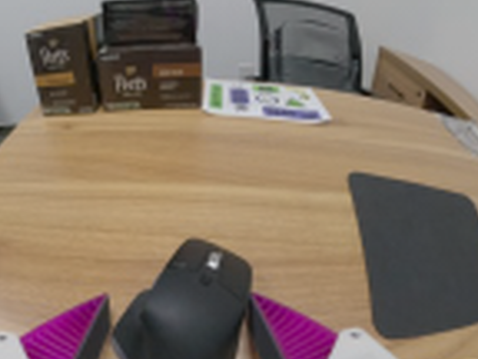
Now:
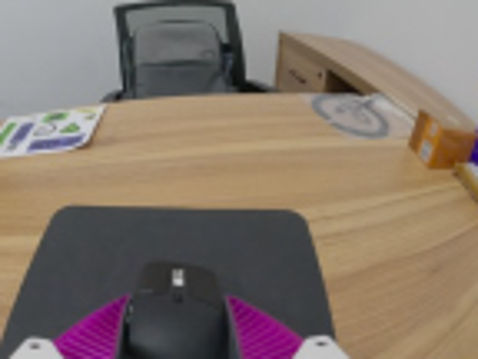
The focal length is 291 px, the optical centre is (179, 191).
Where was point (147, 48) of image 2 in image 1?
[293, 42]
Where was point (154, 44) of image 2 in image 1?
[299, 40]
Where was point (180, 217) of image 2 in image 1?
[427, 191]
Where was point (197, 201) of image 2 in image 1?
[426, 181]
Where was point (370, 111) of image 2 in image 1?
[472, 134]
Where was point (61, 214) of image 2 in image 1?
[354, 178]
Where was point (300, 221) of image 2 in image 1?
[472, 203]
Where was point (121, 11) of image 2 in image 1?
[260, 1]
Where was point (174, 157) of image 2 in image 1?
[396, 147]
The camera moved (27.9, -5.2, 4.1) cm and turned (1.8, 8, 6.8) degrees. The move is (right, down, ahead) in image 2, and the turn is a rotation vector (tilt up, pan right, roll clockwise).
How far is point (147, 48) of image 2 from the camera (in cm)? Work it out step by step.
Match in image 1: (293, 42)
Lens distortion: too large to triangulate
Depth by eye ~ 77.6 cm
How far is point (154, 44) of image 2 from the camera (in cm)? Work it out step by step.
Match in image 1: (299, 40)
Lens distortion: too large to triangulate
Depth by eye ~ 77.6 cm
